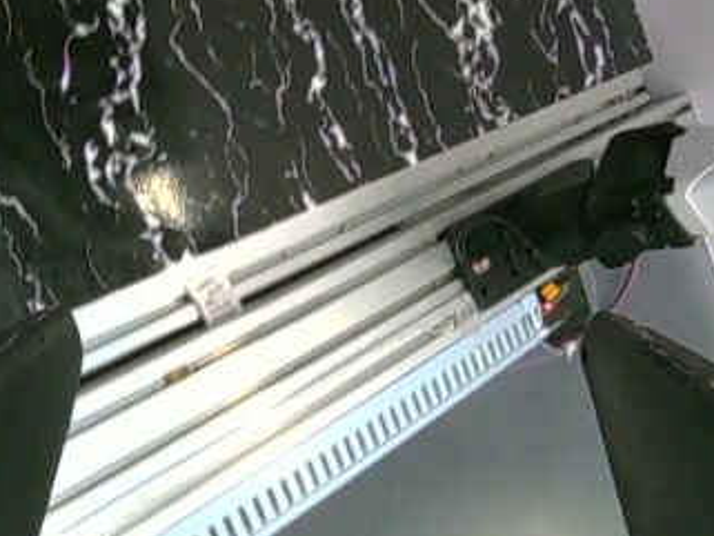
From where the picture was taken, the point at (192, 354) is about 20.3 inches away.
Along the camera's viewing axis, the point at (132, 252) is 19.6 inches out.
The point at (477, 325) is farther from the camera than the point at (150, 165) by 6.2 inches.
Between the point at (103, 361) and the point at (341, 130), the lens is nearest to the point at (103, 361).
